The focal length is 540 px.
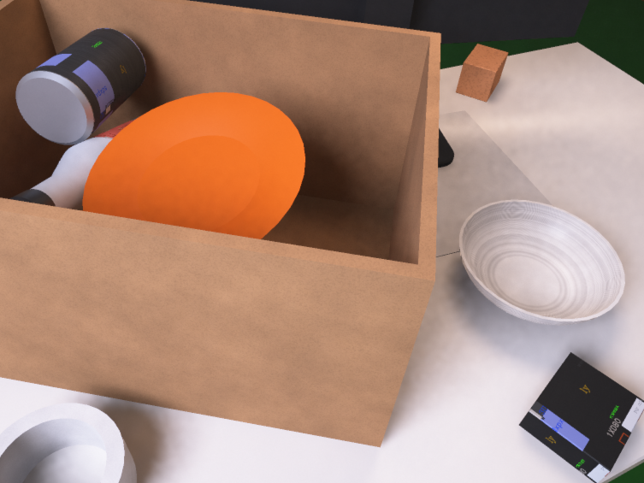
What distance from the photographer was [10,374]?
1.532 feet

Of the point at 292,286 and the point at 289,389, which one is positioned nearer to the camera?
the point at 292,286

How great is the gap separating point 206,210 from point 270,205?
5.4 cm

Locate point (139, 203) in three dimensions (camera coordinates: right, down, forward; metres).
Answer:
(-0.145, -0.030, 0.429)

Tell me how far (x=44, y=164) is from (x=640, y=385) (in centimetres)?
63.9

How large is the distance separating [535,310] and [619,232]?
0.189 metres

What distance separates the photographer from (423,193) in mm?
341

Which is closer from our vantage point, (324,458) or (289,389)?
(289,389)

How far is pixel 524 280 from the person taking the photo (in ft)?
1.908

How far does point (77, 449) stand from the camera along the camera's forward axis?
1.437 ft

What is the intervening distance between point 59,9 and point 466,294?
503 mm

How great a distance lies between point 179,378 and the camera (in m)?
0.422

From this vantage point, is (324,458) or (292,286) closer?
(292,286)

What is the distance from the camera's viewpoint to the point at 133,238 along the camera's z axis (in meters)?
0.308

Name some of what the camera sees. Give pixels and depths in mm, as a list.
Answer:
- box [584, 417]: 452 mm
- bowl [540, 262]: 601 mm
- can [81, 85]: 440 mm
- plate [202, 166]: 441 mm

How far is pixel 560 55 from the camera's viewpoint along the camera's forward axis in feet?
3.139

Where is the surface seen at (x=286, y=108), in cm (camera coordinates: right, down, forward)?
(-3.7, -14.1, 57.1)

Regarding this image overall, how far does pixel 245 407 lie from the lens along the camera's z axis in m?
0.439
